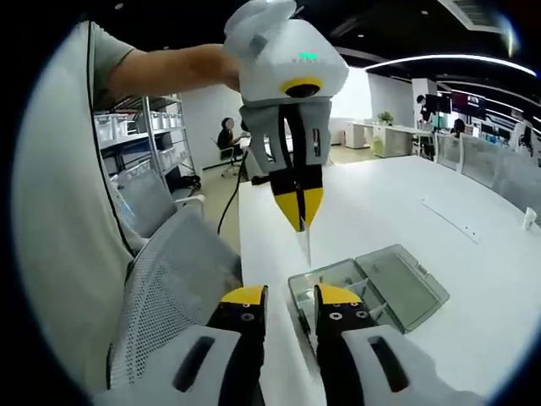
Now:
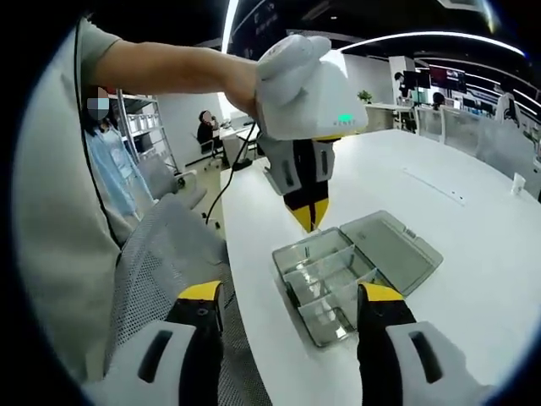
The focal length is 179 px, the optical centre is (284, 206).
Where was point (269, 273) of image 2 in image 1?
[281, 296]
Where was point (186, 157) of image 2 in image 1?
[204, 161]
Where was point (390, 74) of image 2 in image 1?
[413, 97]
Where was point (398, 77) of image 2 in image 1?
[420, 100]
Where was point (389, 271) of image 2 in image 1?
[397, 305]
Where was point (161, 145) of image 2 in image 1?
[180, 146]
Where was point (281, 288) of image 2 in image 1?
[293, 314]
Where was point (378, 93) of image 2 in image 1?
[399, 116]
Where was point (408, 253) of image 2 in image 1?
[417, 288]
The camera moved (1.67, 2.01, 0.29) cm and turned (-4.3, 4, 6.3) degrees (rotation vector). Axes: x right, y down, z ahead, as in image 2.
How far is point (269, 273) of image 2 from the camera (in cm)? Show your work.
Same point in image 1: (281, 296)
Lens distortion: too large to triangulate
Depth by eye ≈ 29.1 cm
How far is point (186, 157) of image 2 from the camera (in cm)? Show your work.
Same point in image 1: (204, 161)
Lens distortion: too large to triangulate
Depth by eye ≈ 380.1 cm
